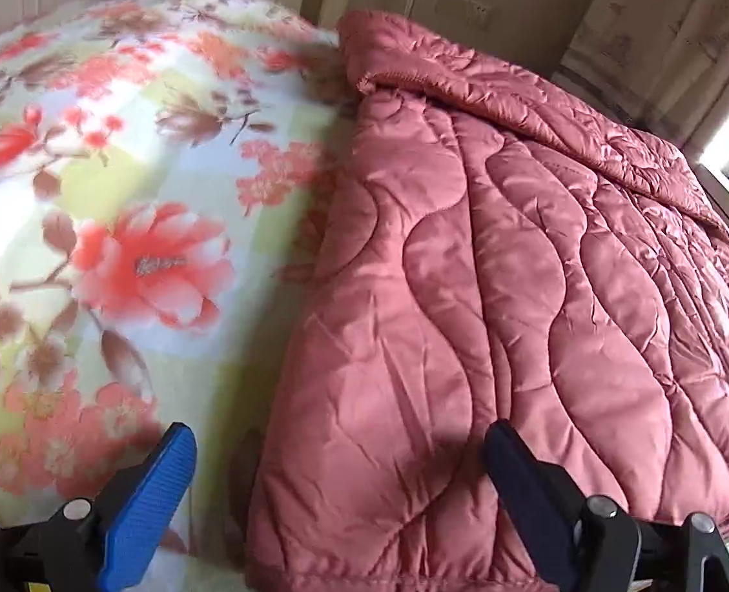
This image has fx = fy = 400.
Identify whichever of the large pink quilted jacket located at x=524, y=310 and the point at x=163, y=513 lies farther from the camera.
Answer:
The large pink quilted jacket located at x=524, y=310.
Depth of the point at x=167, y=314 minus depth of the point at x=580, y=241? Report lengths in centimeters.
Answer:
About -6.9 cm.
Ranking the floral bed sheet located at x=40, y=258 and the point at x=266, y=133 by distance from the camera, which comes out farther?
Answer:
The point at x=266, y=133.
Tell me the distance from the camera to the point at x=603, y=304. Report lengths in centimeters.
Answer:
About 18.5 cm.
